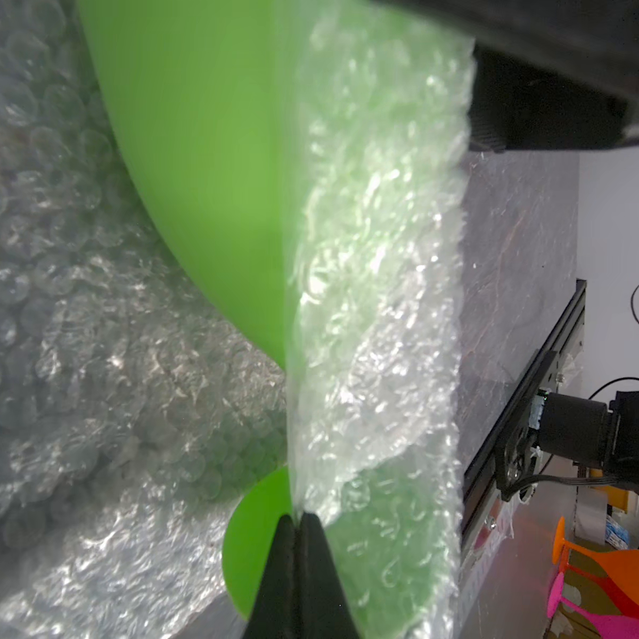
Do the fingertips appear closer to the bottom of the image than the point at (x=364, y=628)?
no
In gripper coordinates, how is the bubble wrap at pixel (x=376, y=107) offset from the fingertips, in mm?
12mm right, 91mm up, 2mm back
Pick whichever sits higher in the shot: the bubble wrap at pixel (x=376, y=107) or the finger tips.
the bubble wrap at pixel (x=376, y=107)
